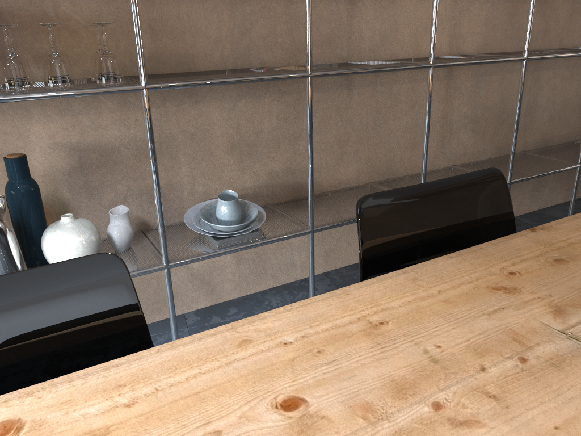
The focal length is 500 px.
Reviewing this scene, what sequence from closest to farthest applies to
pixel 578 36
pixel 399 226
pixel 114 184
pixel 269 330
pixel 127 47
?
pixel 269 330, pixel 399 226, pixel 127 47, pixel 114 184, pixel 578 36

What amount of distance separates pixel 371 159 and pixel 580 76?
1619 millimetres

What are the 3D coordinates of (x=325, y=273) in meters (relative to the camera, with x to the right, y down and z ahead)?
(0.17, 0.28, 2.48)

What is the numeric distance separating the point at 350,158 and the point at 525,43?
35.5 inches

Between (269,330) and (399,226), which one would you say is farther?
(399,226)

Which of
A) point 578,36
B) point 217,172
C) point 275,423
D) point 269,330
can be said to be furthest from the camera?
point 578,36

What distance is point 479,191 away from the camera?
3.74ft

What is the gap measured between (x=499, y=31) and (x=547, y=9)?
1.25ft

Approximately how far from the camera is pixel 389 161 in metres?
2.50

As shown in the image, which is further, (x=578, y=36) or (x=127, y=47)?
(x=578, y=36)

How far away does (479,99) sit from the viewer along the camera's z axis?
2691 millimetres

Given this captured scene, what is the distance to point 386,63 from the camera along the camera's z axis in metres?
2.19

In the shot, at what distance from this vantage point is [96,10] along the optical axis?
1.67 m

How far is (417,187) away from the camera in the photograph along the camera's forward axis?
3.51 ft

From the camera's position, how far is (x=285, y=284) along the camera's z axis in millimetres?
2390

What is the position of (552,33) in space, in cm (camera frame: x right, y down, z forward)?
(147, -103, 283)

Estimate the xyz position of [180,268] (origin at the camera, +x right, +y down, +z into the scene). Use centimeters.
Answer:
(-46, 21, 210)

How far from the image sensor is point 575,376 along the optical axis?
622 millimetres

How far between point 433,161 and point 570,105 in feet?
3.75

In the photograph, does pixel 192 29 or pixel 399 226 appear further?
pixel 192 29

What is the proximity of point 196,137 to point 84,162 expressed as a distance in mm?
424

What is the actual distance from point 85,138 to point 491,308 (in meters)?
1.49

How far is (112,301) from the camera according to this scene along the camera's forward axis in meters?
0.76
